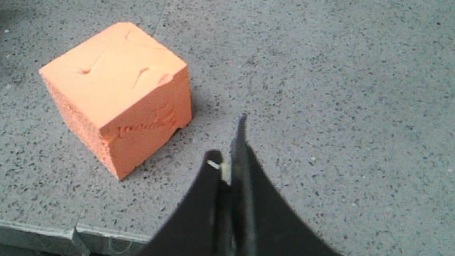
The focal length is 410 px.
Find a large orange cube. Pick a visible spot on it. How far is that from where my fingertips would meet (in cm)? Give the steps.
Where the fingertips would meet: at (232, 180), depth ≈ 11.7 cm
Large orange cube: at (118, 87), depth ≈ 23.0 cm
Forward = object depth - fingertip depth = 23.0 - 11.7 = 11.3 cm
Right of the fingertips ≈ -6.1 cm
Down from the fingertips ≈ -2.1 cm
Total distance = sqrt(forward^2 + right^2 + down^2) = sqrt(11.3^2 + (-6.1)^2 + (-2.1)^2) = 13.0 cm
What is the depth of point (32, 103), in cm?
29.7
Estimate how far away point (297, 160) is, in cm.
26.8
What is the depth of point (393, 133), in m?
0.283
